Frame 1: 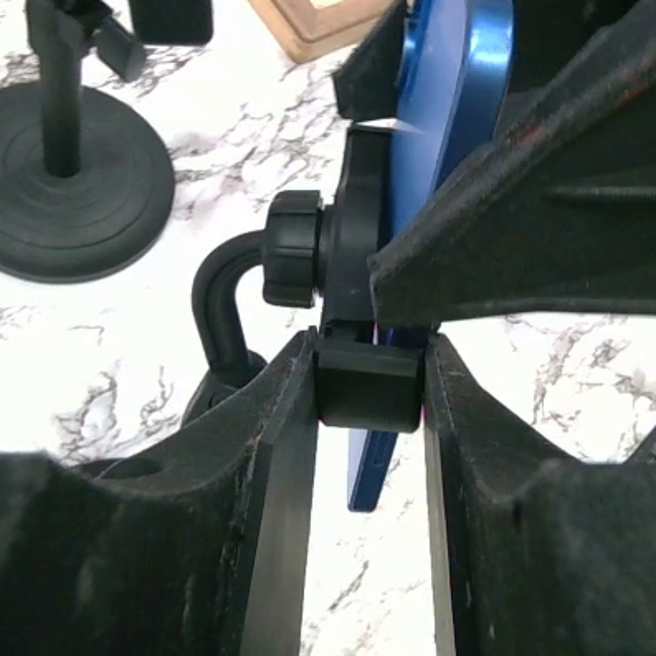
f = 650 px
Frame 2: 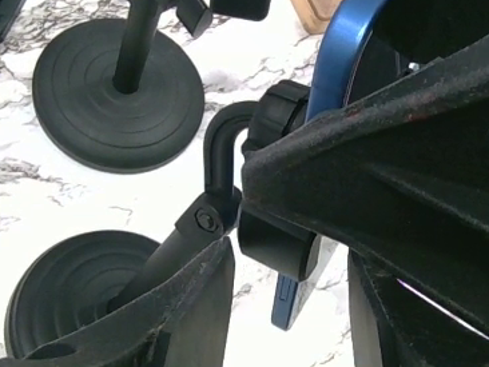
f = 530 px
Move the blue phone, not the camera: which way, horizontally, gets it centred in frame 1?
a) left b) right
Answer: a
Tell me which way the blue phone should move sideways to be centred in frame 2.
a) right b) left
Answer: b
